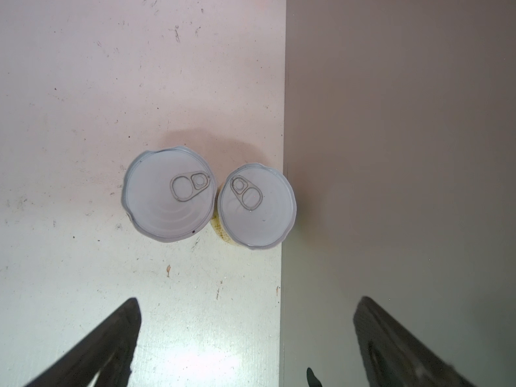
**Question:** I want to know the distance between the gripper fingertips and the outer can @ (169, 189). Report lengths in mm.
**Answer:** It's 116 mm.

